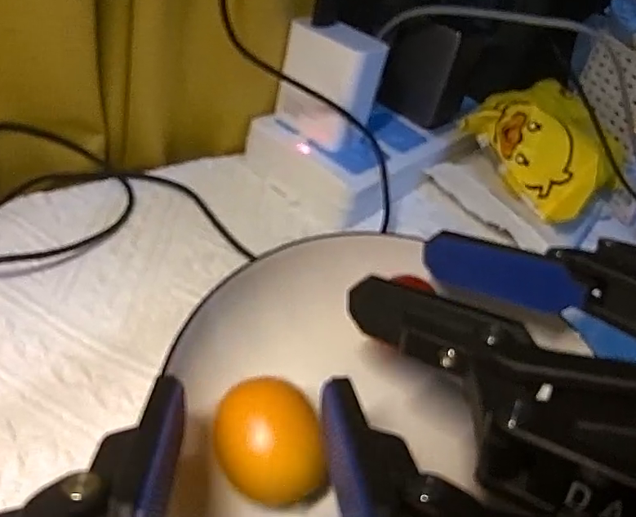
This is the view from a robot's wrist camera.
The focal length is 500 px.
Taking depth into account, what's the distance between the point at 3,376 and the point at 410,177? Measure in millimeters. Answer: I get 224 mm.
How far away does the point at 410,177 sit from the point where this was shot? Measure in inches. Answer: Its depth is about 10.9 in.
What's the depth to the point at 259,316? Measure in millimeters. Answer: The depth is 169 mm.
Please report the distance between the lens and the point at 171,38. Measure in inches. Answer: Looks like 8.0 in.
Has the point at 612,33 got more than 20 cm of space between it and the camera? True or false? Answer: True.
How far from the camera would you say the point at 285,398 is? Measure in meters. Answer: Looks like 0.131 m.
